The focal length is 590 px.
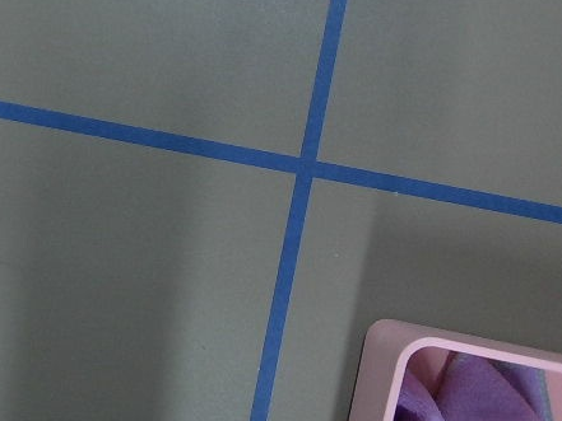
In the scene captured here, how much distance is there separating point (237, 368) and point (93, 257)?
0.109 m

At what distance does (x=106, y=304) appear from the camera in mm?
349

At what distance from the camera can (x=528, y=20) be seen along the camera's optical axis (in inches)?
14.41

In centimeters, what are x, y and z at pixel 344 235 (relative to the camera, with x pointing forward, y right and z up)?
(35.8, 3.8, -1.5)

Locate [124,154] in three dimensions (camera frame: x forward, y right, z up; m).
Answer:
(0.350, -0.094, 0.034)

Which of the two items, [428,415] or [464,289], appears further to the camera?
[464,289]

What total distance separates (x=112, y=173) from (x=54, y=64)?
75 mm

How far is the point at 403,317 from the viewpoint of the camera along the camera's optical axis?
0.361 m

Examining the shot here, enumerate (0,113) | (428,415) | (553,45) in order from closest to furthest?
(428,415) < (0,113) < (553,45)

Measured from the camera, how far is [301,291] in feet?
1.169

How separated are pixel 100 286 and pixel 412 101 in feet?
0.719

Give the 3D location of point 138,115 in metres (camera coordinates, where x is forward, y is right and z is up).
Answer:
(0.351, -0.086, 0.057)

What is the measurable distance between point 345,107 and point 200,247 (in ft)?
0.401

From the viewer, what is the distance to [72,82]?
1.141 ft

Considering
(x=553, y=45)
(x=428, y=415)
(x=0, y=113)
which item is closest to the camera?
(x=428, y=415)

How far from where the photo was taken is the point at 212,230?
35.3cm

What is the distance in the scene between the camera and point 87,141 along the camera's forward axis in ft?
1.143

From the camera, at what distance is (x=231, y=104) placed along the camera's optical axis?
1.161ft

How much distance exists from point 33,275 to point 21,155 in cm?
7.2

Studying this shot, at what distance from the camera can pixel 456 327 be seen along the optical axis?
1.190 feet

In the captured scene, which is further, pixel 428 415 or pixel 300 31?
pixel 300 31

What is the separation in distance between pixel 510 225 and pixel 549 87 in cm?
8.9

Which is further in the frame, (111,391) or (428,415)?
(111,391)
